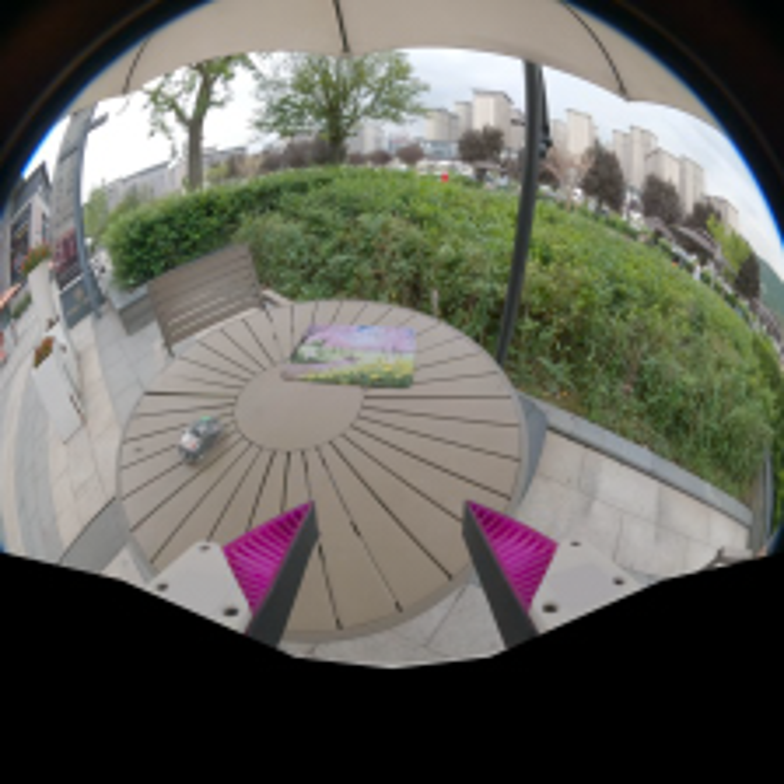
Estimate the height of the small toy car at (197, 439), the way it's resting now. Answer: 2.9 centimetres
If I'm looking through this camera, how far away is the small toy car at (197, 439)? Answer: 43.9 centimetres
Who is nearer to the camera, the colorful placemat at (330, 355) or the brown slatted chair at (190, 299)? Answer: The colorful placemat
